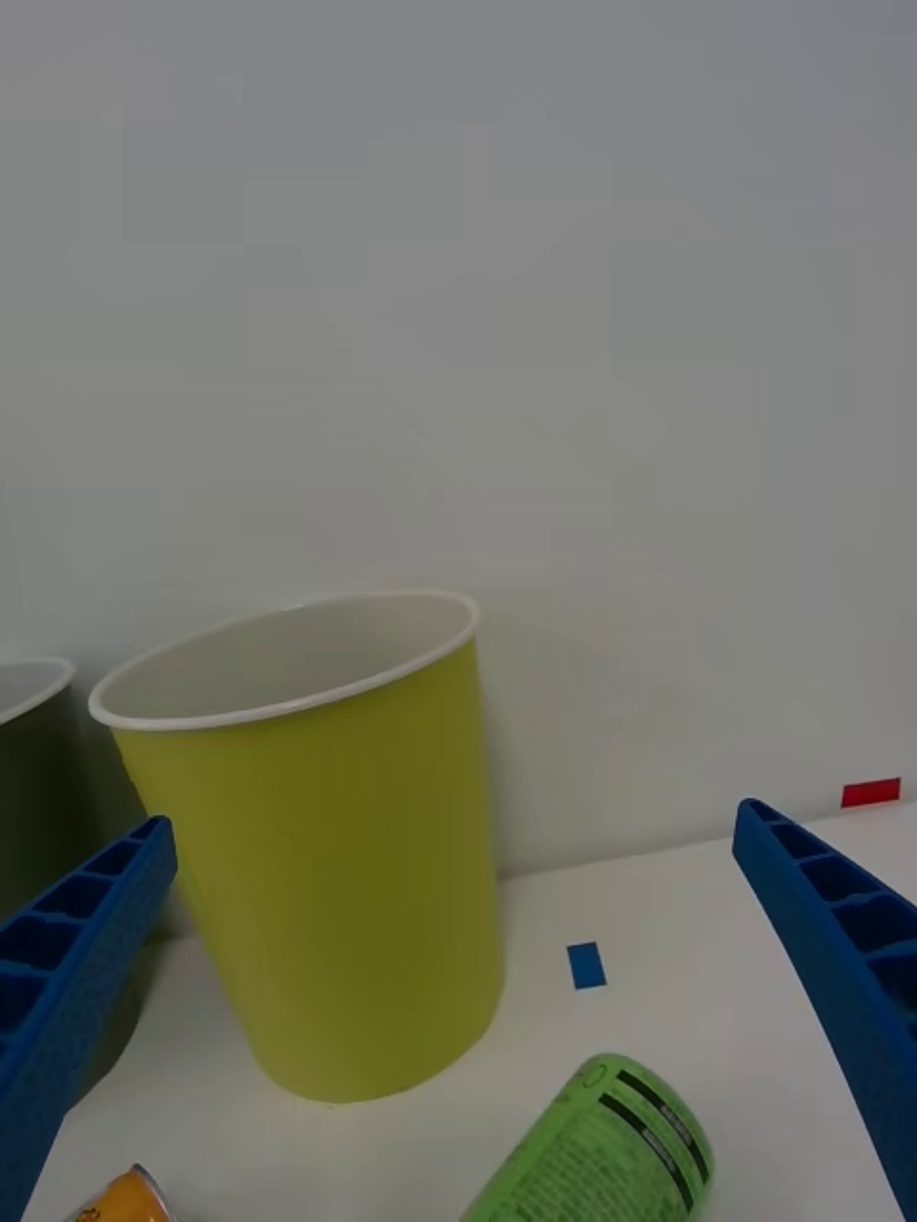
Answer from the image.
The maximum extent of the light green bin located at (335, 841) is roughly 11.1in.
